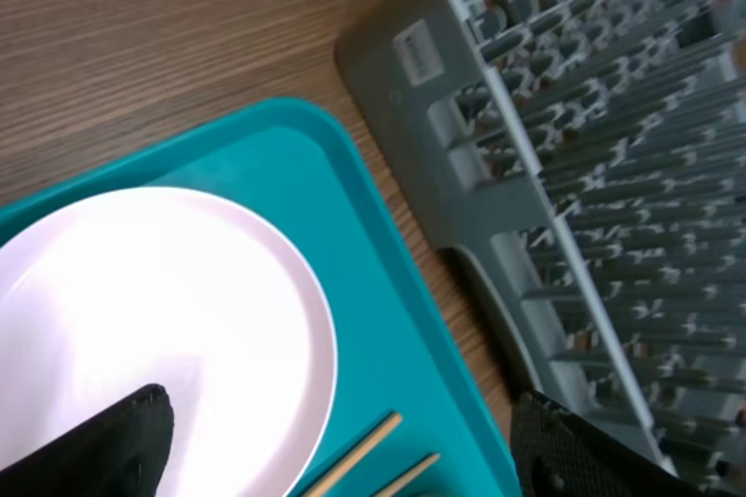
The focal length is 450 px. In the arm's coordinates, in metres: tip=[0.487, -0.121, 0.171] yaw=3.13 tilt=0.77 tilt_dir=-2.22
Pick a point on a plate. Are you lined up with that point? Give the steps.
Plate: pixel (151, 289)
Spot straight below the gripper: (182, 347)
Error right in the picture ≈ -0.017 m
Error up in the picture ≈ 0.031 m
Picture right, in the arm's axes = (cos(yaw), sin(yaw)) = (cos(3.13), sin(3.13)) = (-1.000, 0.012)
Picture up, in the arm's axes = (-sin(yaw), cos(yaw)) = (-0.012, -1.000)
Move = error right * picture right + error up * picture up = -0.017 * (-1.000, 0.012) + 0.031 * (-0.012, -1.000) = (0.017, -0.031) m
Goal = tip + move = (0.487, -0.121) + (0.017, -0.031) = (0.504, -0.152) m
Distance to move = sqrt(0.017^2 + (-0.031)^2) = 0.035 m
Lined up (within 0.02 m)? 0.035 >= 0.02, so no
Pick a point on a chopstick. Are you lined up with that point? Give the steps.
Chopstick: pixel (340, 468)
Spot straight below the gripper: (182, 347)
Error right in the picture ≈ 0.101 m
Error up in the picture ≈ -0.078 m
Picture right, in the arm's axes = (cos(yaw), sin(yaw)) = (cos(3.13), sin(3.13)) = (-1.000, 0.012)
Picture up, in the arm's axes = (-sin(yaw), cos(yaw)) = (-0.012, -1.000)
Move = error right * picture right + error up * picture up = 0.101 * (-1.000, 0.012) + (-0.078) * (-0.012, -1.000) = (-0.100, 0.079) m
Goal = tip + move = (0.487, -0.121) + (-0.100, 0.079) = (0.387, -0.042) m
Distance to move = sqrt((-0.100)^2 + 0.079^2) = 0.127 m
Lined up (within 0.02 m)? 0.127 >= 0.02, so no
